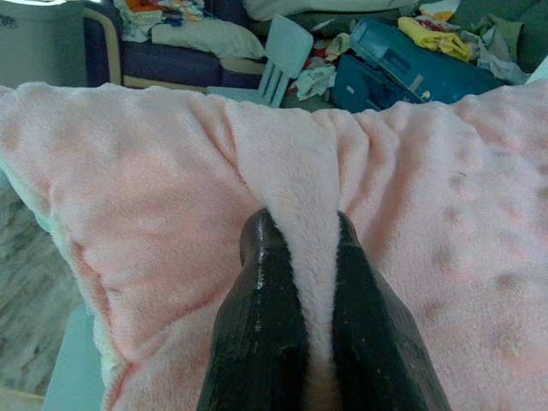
**Question:** Who is nearer to the camera, pixel (128, 334) or pixel (39, 211)?
**Answer:** pixel (128, 334)

**Question:** Compute the depth of pixel (78, 264) in camera coordinates. (in centimeters)
**Answer:** 10.3 cm

**Question:** From the camera, how far is pixel (383, 172)? (in centimeters)
**Answer:** 13.0 cm

**Question:** From the camera, how far is pixel (503, 275)? (in centimeters)
**Answer:** 10.5 cm

**Question:** Work out how far pixel (384, 229) is from the camera's viewpoint. (in centimeters)
**Answer:** 11.1 cm

**Question:** Pixel (120, 157) is how far from the camera? (in centimeters)
**Answer:** 11.3 cm

**Question:** How far is pixel (503, 275) to pixel (39, 211)? (in centimeters)
**Answer:** 14.6 cm

